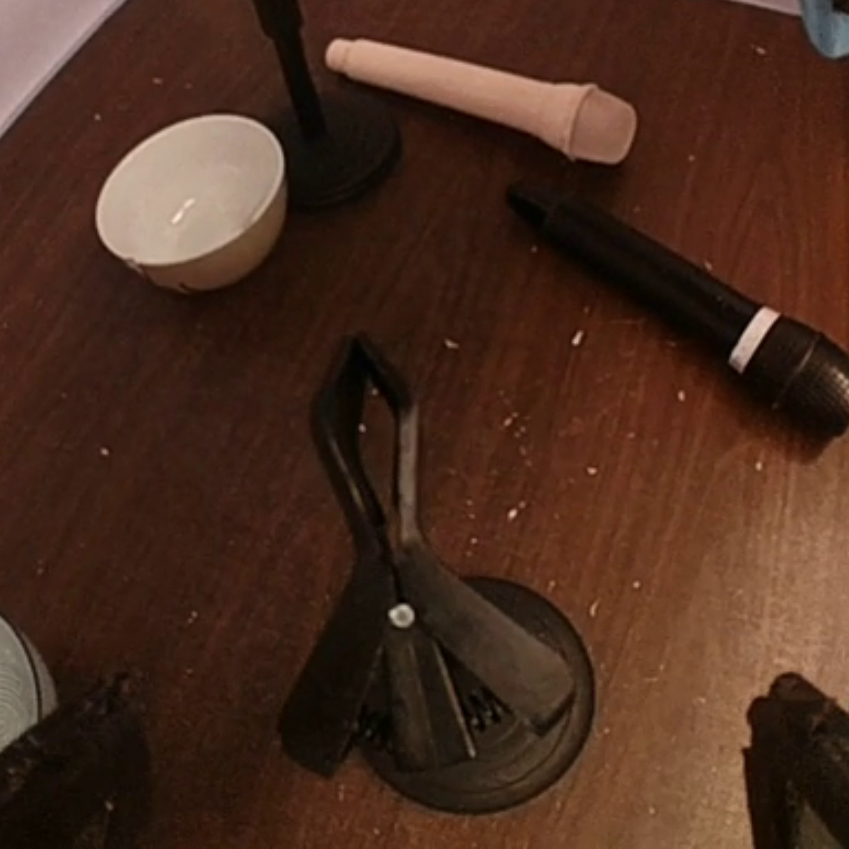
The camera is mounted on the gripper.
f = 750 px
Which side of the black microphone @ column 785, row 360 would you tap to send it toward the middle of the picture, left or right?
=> Right
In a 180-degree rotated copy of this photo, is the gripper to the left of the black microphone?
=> No
